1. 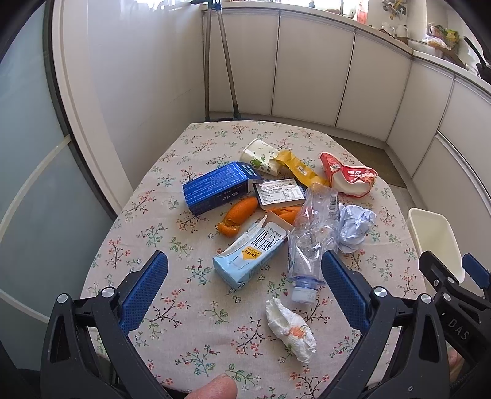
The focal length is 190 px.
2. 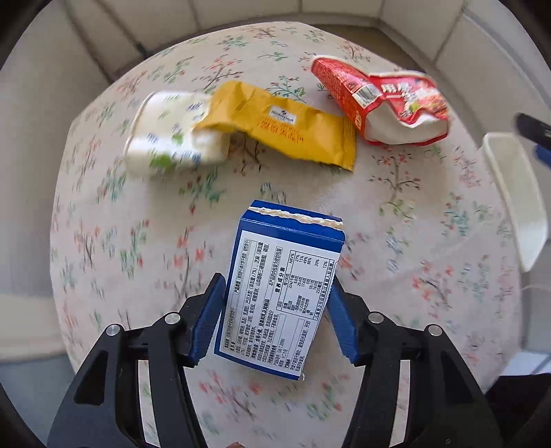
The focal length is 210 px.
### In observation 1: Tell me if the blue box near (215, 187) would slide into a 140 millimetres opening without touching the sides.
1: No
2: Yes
2

